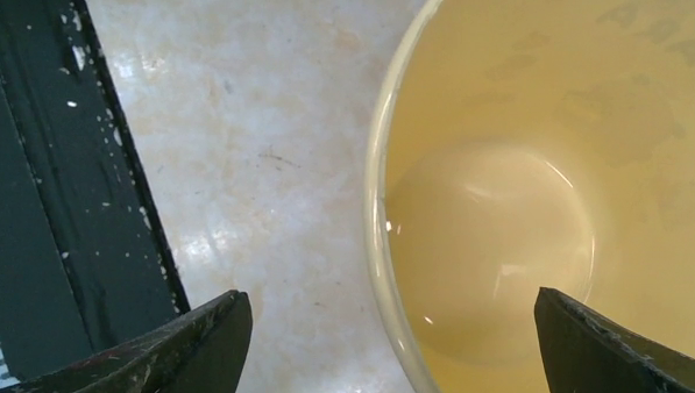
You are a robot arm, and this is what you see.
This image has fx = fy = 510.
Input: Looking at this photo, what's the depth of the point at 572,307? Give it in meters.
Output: 0.115 meters
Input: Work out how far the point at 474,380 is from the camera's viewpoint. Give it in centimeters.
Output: 36.8 centimeters
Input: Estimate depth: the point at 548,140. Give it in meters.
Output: 0.393 meters
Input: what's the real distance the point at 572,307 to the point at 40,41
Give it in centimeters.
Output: 42.0 centimeters
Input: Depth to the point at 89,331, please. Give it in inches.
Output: 14.3 inches
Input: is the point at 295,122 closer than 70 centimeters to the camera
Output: yes
